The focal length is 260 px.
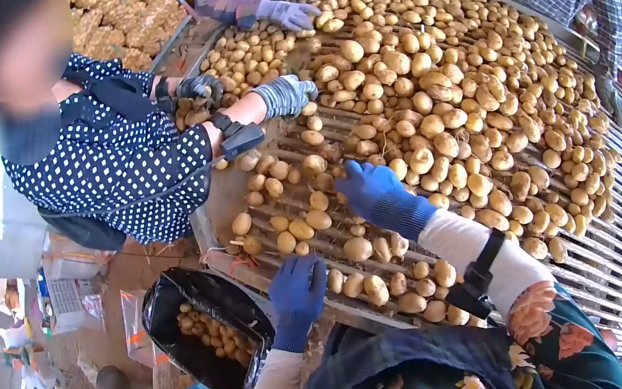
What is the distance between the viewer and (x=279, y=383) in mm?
301

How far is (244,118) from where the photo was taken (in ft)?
1.317

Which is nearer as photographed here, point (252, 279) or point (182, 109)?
point (252, 279)

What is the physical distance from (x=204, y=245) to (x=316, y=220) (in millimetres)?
238

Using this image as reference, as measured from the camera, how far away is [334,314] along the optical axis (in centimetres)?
39.3

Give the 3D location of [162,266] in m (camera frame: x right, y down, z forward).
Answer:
(-1.005, 0.447, 1.490)

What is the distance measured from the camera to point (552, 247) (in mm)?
327

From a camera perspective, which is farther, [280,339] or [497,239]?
[280,339]

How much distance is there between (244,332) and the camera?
1.915 feet

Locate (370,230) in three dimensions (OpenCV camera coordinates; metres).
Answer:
(0.107, 0.065, 0.457)

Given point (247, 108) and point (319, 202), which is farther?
point (319, 202)

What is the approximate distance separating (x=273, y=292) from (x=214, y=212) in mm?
256

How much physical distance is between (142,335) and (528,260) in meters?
1.296

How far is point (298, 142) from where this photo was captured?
0.565 metres

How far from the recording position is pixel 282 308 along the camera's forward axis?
0.391 metres

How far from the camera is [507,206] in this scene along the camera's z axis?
0.375 metres

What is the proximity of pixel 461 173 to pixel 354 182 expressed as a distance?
0.194m

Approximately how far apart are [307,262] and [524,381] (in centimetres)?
34.0

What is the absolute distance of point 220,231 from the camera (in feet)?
1.808

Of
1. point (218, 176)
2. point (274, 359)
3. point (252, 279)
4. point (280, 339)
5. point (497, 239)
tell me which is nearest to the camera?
point (497, 239)

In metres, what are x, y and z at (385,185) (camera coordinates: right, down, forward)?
(0.108, -0.014, 0.369)

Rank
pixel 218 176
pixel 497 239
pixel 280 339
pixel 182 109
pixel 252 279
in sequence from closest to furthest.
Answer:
pixel 497 239 → pixel 280 339 → pixel 252 279 → pixel 218 176 → pixel 182 109

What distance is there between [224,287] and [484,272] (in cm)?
64.2
